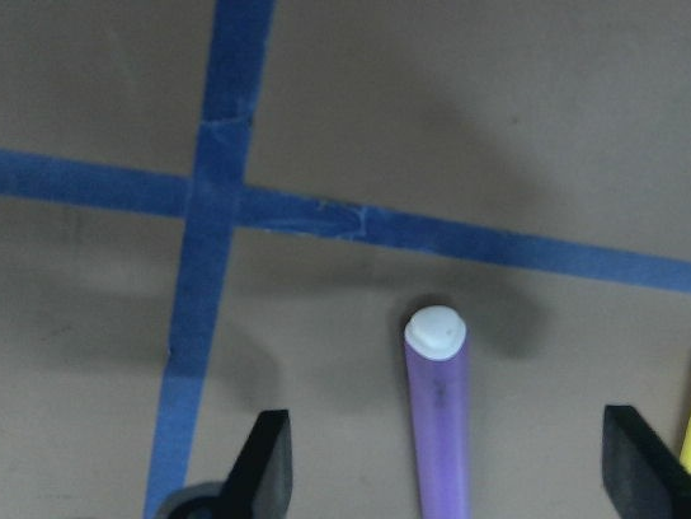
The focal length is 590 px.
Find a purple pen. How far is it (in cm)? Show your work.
Pixel: (441, 417)
Edge pixels: (411, 413), (468, 411)
Size in the image = √((468 − 411)² + (413 − 411)²) = 57 px
True size ≈ 1.7 cm
Depth = focal length × true size / size in the image = 590 × 1.7 / 57 = 17.6 cm
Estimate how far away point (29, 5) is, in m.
0.107
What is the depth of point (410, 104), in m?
0.131
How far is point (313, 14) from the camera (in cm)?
11.7
